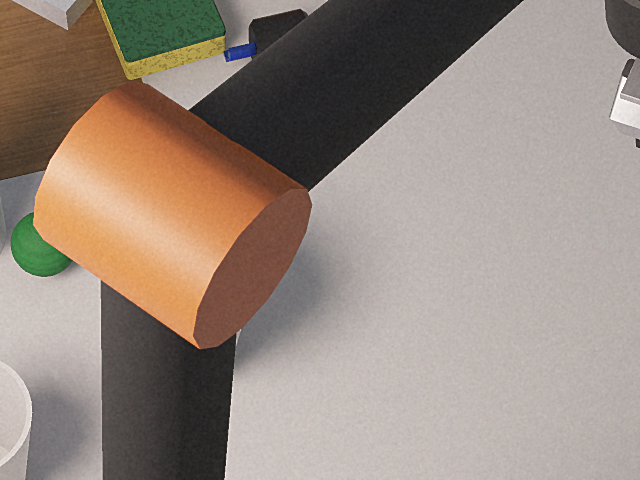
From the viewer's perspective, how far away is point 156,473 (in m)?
0.83

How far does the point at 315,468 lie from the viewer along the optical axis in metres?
1.27

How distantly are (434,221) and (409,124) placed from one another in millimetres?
73

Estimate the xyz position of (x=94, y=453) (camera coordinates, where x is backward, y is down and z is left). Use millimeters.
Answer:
(-1271, 123, 130)

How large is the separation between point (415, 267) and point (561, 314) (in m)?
0.09

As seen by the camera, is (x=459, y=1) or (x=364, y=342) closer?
(x=459, y=1)

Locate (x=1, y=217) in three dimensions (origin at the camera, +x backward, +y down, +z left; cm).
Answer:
(-132.1, -1.3, 19.1)

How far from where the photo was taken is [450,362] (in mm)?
1308

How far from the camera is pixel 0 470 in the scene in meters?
1.18

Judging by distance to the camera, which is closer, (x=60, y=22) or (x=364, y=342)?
(x=364, y=342)

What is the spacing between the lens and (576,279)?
1.34m

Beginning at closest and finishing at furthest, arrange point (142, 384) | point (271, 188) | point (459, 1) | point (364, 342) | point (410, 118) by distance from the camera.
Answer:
point (271, 188) → point (142, 384) → point (459, 1) → point (364, 342) → point (410, 118)

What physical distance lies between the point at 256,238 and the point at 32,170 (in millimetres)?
680

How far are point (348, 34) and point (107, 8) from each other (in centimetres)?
63.7

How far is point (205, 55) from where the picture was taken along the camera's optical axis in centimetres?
141.2

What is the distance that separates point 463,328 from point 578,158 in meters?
0.14

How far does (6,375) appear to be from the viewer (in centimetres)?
120.7

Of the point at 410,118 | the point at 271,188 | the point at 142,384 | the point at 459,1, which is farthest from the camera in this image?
the point at 410,118

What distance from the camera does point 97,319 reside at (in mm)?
1317

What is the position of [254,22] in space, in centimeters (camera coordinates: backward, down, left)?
(-138.4, -13.6, 4.1)

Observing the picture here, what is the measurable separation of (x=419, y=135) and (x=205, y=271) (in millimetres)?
707

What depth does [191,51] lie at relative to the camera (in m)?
1.40

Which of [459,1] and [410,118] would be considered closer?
[459,1]
